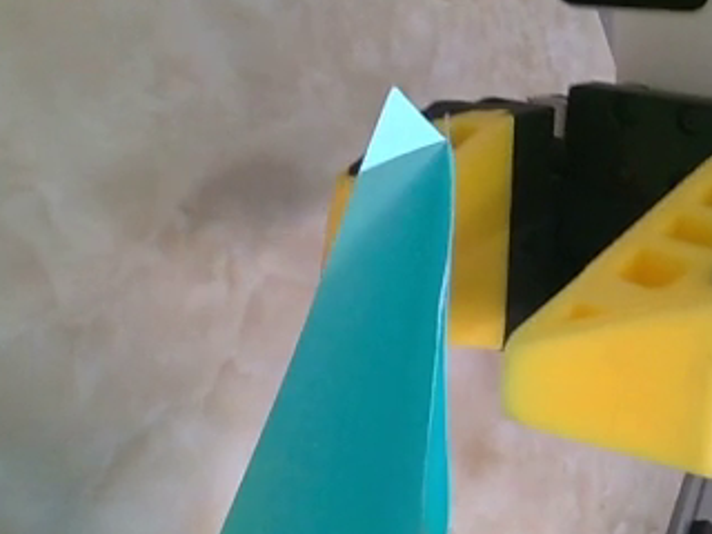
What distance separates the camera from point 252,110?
0.906 ft

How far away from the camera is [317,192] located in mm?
293

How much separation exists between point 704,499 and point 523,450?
245 mm

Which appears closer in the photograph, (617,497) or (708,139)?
(708,139)

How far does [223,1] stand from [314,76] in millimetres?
43

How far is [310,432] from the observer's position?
4.85 inches

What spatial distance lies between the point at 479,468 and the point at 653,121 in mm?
195

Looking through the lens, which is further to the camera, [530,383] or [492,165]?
[492,165]

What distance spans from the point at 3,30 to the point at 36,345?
74 mm

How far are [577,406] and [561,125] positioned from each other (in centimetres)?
8.2

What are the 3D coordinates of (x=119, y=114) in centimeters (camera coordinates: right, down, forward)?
(-6.1, -3.9, 23.4)

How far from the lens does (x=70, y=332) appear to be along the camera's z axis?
0.680 feet

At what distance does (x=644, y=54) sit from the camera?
0.19 m

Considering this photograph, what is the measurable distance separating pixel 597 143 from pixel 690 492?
1.345 ft

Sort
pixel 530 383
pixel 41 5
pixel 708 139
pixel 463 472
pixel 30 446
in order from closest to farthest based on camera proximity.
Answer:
1. pixel 530 383
2. pixel 708 139
3. pixel 30 446
4. pixel 41 5
5. pixel 463 472

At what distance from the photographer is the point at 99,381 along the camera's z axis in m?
0.21

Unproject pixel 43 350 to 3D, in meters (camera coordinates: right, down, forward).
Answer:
(-0.070, 0.019, 0.201)

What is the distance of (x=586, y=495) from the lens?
0.41 metres

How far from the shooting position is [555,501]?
0.38 metres

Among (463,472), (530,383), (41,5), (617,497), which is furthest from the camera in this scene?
(617,497)

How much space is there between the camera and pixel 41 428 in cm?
19.6

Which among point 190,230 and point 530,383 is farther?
point 190,230

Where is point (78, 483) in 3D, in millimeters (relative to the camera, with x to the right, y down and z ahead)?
(-62, 49, 200)
